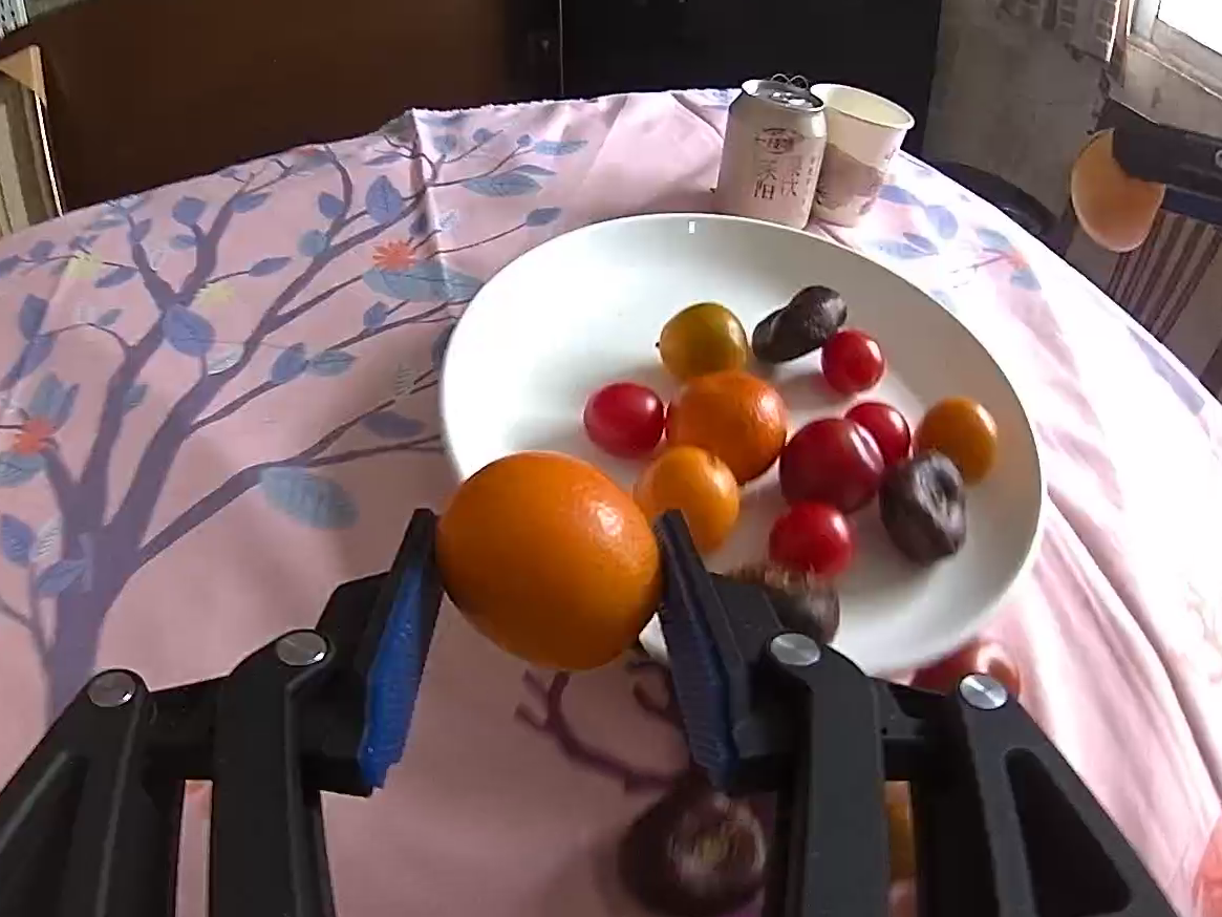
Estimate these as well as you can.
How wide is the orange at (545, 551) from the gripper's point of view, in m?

about 0.038 m

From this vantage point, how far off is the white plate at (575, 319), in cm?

about 30.0 cm

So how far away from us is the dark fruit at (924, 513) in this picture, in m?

about 0.194 m

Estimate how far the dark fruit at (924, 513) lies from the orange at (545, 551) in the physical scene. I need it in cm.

about 16.7 cm

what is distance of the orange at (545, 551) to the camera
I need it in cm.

about 9.5 cm

